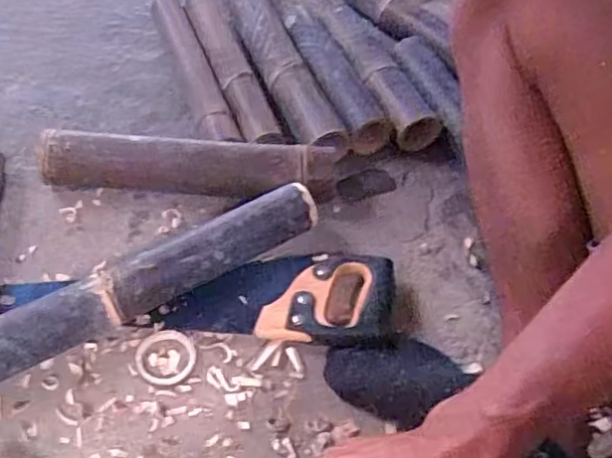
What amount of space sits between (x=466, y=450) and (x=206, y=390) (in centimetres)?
31.0

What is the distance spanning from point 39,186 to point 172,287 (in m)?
0.274

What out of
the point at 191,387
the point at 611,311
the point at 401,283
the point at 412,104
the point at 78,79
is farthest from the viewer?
the point at 78,79

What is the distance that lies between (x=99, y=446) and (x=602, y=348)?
43.7cm

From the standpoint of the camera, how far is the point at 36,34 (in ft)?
3.202

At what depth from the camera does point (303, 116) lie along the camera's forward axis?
80.8cm

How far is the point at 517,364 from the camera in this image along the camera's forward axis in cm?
39.5

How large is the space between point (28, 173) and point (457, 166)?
0.578m

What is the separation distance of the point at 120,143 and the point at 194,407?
1.136 ft

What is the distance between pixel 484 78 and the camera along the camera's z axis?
47.7 cm

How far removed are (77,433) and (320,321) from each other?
273mm

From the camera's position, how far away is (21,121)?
846 mm

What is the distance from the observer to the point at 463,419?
0.393 m

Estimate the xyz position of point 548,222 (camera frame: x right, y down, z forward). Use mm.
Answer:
(174, -6, 479)

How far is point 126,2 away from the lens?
1064 millimetres

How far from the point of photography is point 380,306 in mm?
649

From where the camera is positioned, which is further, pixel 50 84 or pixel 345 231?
pixel 50 84

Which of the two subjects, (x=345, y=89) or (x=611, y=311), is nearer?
(x=611, y=311)

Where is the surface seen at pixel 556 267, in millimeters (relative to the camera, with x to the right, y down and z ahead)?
(179, 28, 482)

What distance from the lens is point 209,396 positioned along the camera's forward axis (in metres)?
0.613

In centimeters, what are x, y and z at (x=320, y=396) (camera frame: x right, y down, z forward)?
(1.1, 16.9, 62.4)

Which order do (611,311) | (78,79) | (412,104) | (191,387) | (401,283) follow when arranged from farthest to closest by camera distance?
(78,79) > (412,104) > (401,283) > (191,387) > (611,311)

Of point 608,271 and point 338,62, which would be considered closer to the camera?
point 608,271
